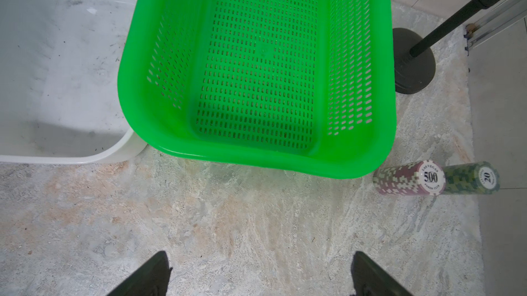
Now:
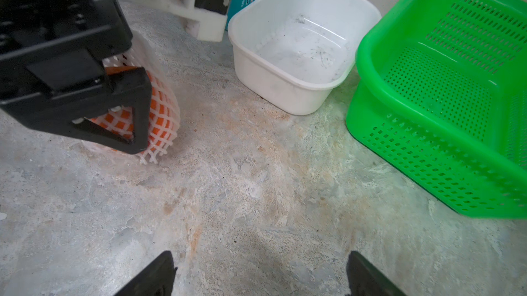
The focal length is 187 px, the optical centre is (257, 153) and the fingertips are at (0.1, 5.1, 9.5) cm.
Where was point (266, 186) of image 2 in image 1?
[139, 252]
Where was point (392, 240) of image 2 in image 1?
[261, 218]
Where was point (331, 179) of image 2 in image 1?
[196, 200]
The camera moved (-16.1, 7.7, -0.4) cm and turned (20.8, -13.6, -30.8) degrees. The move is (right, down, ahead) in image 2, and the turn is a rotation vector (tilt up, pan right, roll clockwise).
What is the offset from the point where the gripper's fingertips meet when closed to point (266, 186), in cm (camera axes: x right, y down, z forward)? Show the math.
Same point in image 1: (139, 252)
Lens distortion: small
Corrected for the turn = (139, 252) rotated by (-20.8, 13.6, 30.8) degrees = (124, 256)
Shift in x = 124 − 266 = -142 px
Pixels from centre = 124 − 257 = -133 px
Depth = (focal length × move right − pixels from centre × move ahead) / shift = (187 × (-16.1) − (-133) × (-0.4)) / (-142) = (-3010.7 − 53.2) / (-142) = -3063.9 / (-142) = 21.6 cm
Right of the camera ≈ 1.0 cm
Down from the camera ≈ 3.5 cm
From the fingertips = (right, down, depth) − fingertips = (1.0, 3.5, 21.6) − (0.1, 5.1, 9.5) = (0.9, -1.6, 12.1) cm
Between the fingers? no
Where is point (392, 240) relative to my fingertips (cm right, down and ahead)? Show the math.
Same point in image 1: (261, 218)
Lens distortion: small
Corrected for the turn = (261, 218) rotated by (-20.8, 13.6, 30.8) degrees = (247, 311)
Shift in x = 247 − 392 = -145 px
Pixels from centre = 247 − 257 = -10 px
Depth = (focal length × move right − pixels from centre × move ahead) / shift = (187 × (-16.1) − (-10) × (-0.4)) / (-145) = (-3010.7 − 4) / (-145) = -3014.7 / (-145) = 20.8 cm
Right of the camera ≈ 15.1 cm
Down from the camera ≈ 9.1 cm
From the fingertips = (right, down, depth) − fingertips = (15.1, 9.1, 20.8) − (0.1, 5.1, 9.5) = (15.0, 4.0, 11.3) cm
Between the fingers? no
